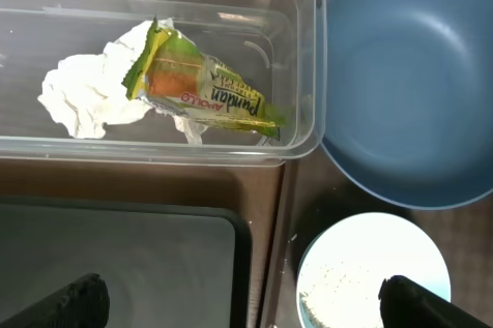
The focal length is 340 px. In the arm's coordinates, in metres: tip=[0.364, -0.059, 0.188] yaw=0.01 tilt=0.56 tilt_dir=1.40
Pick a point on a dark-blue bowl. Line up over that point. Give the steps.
Dark-blue bowl: at (435, 79)
Going straight down, the gripper lands at: (217, 234)
Gap right in the picture ≈ 0.203 m
Gap up in the picture ≈ 0.145 m
Picture right, in the arm's axes = (cos(yaw), sin(yaw)) = (cos(0.01), sin(0.01)) = (1.000, 0.010)
Picture up, in the arm's axes = (-sin(yaw), cos(yaw)) = (-0.010, 1.000)
Move = gap right × picture right + gap up × picture up = 0.203 × (1.000, 0.010) + 0.145 × (-0.010, 1.000) = (0.202, 0.147) m
Goal = tip + move = (0.364, -0.059) + (0.202, 0.147) = (0.566, 0.088) m
Length of the move = √(0.202² + 0.147²) = 0.250 m
Already lined up (within 0.02 m)? 0.250 ≥ 0.02, so no
